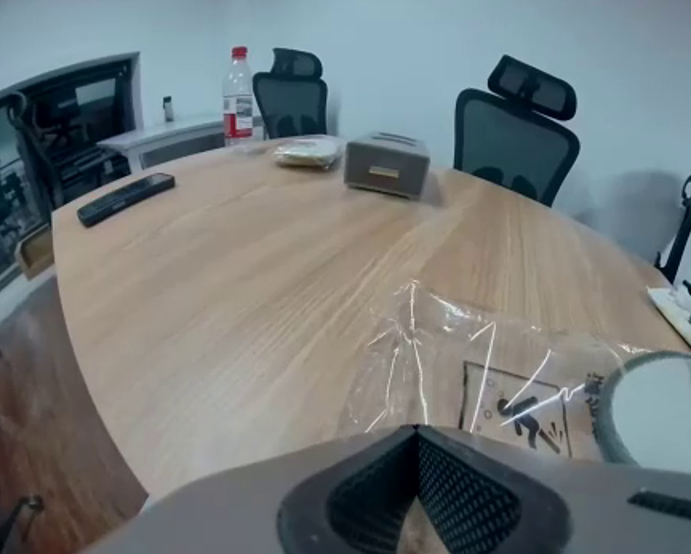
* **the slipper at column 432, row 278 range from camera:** no slipper in view
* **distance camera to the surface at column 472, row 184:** 0.508 m
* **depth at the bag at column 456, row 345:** 0.139 m
